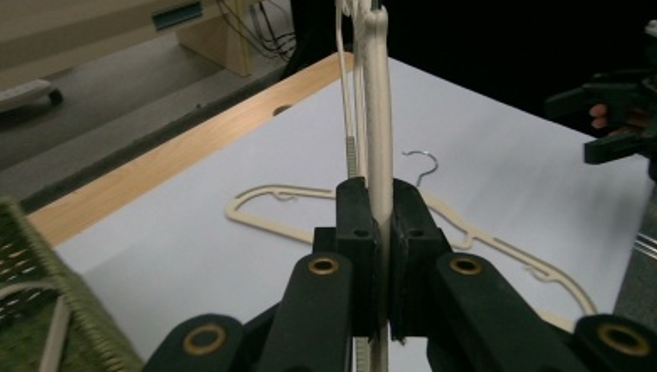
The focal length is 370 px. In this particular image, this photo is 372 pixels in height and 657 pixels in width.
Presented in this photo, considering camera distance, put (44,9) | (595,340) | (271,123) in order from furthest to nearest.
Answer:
(44,9)
(271,123)
(595,340)

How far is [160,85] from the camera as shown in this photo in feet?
5.80

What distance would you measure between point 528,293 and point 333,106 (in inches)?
15.36

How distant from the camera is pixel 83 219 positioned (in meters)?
0.46

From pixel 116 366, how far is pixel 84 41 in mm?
1394

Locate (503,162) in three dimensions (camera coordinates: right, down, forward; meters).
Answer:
(0.250, -0.034, 0.514)

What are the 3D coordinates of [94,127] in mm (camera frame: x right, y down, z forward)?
(-974, -246, 1534)

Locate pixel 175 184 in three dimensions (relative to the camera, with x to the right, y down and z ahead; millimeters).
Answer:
(-198, -2, 477)

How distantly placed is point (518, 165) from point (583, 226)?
11.6 cm

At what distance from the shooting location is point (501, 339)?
2.05 inches

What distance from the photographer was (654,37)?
33.9 cm

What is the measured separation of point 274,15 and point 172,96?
0.72 m

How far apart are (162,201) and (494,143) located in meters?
0.47

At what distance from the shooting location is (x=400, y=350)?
1.086ft

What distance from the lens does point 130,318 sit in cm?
35.1

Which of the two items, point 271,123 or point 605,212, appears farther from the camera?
point 271,123

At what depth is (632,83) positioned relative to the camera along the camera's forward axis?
0.36m

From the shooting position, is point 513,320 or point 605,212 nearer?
point 513,320

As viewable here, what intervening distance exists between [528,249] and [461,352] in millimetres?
403

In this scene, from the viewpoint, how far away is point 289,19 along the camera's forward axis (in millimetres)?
2026

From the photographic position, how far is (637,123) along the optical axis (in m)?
0.35

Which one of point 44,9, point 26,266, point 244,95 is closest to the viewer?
point 26,266

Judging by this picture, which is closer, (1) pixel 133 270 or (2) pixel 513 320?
(2) pixel 513 320
